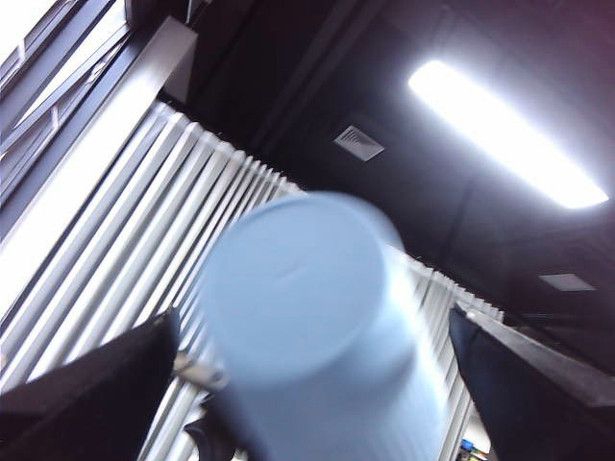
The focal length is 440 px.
d(the spot at pixel (127, 428), the blurred blue cup located at (288, 288)) ... 5.0 cm.
the spot at pixel (68, 424) z-depth ... 8.1 cm.
the blurred blue cup located at (288, 288) observed depth ... 12.0 cm.
the spot at pixel (218, 258) range from camera ... 12.8 cm.
depth to the spot at pixel (164, 316) ... 12.0 cm.
